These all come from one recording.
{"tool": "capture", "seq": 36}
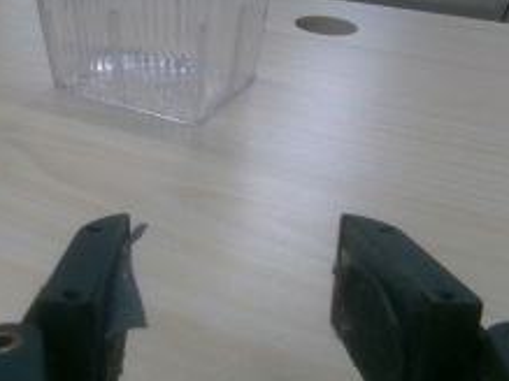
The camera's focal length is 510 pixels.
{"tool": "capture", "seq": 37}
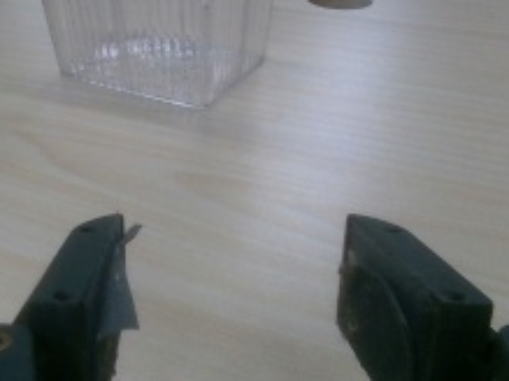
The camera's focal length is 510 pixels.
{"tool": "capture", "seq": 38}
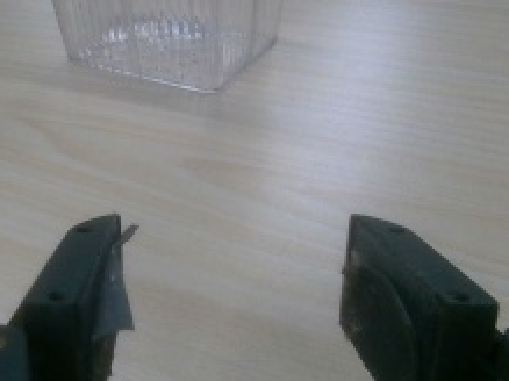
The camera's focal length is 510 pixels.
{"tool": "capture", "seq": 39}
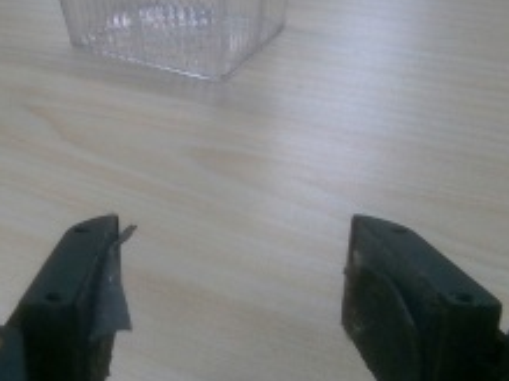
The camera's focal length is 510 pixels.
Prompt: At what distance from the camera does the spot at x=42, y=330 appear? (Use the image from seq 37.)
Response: 6.5 cm

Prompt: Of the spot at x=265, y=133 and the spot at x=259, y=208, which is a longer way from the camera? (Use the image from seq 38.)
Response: the spot at x=265, y=133

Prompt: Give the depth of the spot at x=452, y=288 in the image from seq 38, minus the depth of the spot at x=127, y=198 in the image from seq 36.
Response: -13.2 cm

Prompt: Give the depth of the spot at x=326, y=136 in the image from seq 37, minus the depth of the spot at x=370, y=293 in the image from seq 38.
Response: 15.4 cm

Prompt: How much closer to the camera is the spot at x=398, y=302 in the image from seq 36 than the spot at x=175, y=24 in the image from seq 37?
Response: 15.4 cm

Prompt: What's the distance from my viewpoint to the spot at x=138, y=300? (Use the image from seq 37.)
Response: 15.9 cm

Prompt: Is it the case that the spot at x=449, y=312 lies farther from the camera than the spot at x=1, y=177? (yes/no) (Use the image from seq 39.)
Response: no

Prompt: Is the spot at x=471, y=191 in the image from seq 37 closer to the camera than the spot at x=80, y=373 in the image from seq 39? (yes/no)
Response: no

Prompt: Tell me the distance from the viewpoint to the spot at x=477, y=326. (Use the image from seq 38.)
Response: 7.2 cm

